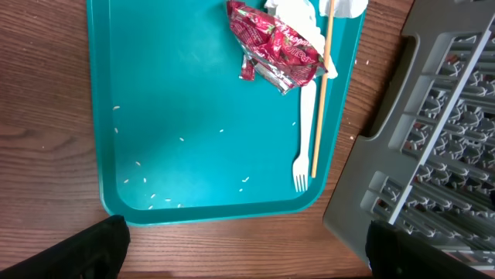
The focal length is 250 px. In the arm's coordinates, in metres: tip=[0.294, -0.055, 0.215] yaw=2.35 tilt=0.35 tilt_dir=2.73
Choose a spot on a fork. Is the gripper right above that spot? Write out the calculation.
Fork: pixel (308, 101)
Where the gripper would land: (187, 110)
Gap right in the picture ≈ 0.155 m
Gap up in the picture ≈ 0.004 m
Picture right, in the arm's axes = (cos(yaw), sin(yaw)) = (cos(2.35), sin(2.35)) = (-0.703, 0.711)
Picture up, in the arm's axes = (-sin(yaw), cos(yaw)) = (-0.711, -0.703)
Move = gap right * picture right + gap up * picture up = 0.155 * (-0.703, 0.711) + 0.004 * (-0.711, -0.703) = (-0.112, 0.107) m
New position = tip + move = (0.294, -0.055) + (-0.112, 0.107) = (0.182, 0.052) m
Length of the move = sqrt((-0.112)^2 + 0.107^2) = 0.155 m
Lined up (within 0.02 m)? 0.155 >= 0.02, so no
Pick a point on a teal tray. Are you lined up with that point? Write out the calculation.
Teal tray: pixel (165, 51)
Where the gripper would land: (187, 110)
Gap right in the picture ≈ -0.019 m
Gap up in the picture ≈ 0.065 m
Picture right, in the arm's axes = (cos(yaw), sin(yaw)) = (cos(2.35), sin(2.35)) = (-0.703, 0.711)
Picture up, in the arm's axes = (-sin(yaw), cos(yaw)) = (-0.711, -0.703)
Move = gap right * picture right + gap up * picture up = -0.019 * (-0.703, 0.711) + 0.065 * (-0.711, -0.703) = (-0.033, -0.059) m
New position = tip + move = (0.294, -0.055) + (-0.033, -0.059) = (0.261, -0.114) m
Length of the move = sqrt((-0.033)^2 + (-0.059)^2) = 0.068 m
Lined up (within 0.02 m)? 0.068 >= 0.02, so no
